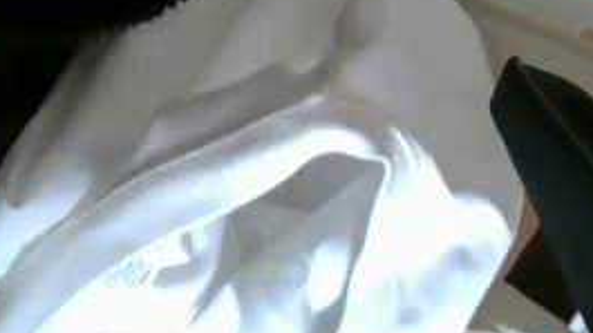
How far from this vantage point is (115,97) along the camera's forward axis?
0.27 m

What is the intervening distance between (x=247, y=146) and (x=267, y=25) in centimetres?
6.4

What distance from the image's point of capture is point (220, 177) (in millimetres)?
250

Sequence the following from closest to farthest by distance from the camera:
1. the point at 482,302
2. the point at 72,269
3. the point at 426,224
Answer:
the point at 72,269, the point at 426,224, the point at 482,302

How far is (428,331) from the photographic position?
0.32m

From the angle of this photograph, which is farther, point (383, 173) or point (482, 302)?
point (482, 302)

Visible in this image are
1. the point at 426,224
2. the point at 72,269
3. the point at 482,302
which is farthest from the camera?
the point at 482,302

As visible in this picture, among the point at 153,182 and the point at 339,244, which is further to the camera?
the point at 339,244

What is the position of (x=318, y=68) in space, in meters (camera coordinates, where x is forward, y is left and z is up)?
(0.280, -0.008, 0.038)

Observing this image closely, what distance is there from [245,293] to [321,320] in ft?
0.11

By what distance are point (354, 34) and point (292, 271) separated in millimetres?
101

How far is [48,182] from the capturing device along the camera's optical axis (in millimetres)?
249

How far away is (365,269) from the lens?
0.30m

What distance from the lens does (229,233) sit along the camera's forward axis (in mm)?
300

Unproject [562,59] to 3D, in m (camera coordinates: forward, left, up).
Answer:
(0.446, -0.152, 0.063)

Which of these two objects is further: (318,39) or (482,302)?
(482,302)

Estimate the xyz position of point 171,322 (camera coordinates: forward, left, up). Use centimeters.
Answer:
(29.8, 5.2, -6.4)

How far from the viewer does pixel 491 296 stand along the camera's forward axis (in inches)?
14.55

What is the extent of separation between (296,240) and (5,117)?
0.12 metres

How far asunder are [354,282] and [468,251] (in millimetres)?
52

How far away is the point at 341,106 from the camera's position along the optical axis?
26.0 centimetres

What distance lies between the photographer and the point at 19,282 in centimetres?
25.3

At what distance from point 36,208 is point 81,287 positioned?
32 mm
